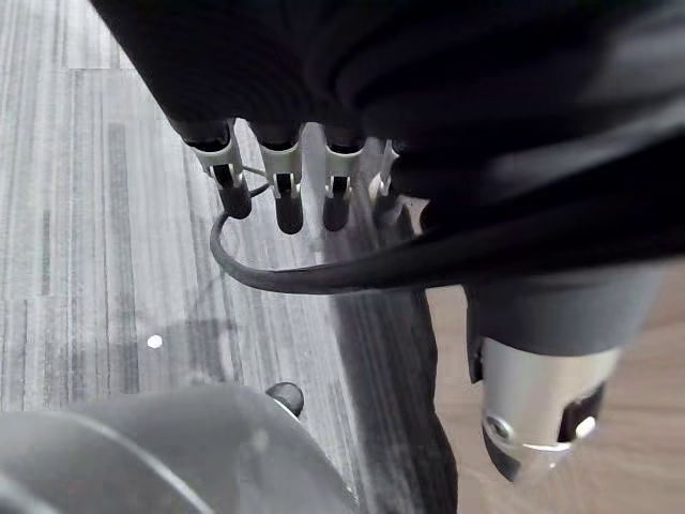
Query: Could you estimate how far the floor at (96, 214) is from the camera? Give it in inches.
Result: 21.6 inches
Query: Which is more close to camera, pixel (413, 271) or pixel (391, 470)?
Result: Pixel (413, 271)
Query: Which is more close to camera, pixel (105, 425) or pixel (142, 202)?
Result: Pixel (105, 425)
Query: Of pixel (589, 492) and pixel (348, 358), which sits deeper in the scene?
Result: Pixel (348, 358)
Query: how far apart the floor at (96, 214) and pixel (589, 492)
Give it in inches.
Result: 29.5 inches
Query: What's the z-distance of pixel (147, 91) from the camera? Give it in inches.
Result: 25.2 inches
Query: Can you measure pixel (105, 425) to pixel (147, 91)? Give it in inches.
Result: 28.4 inches
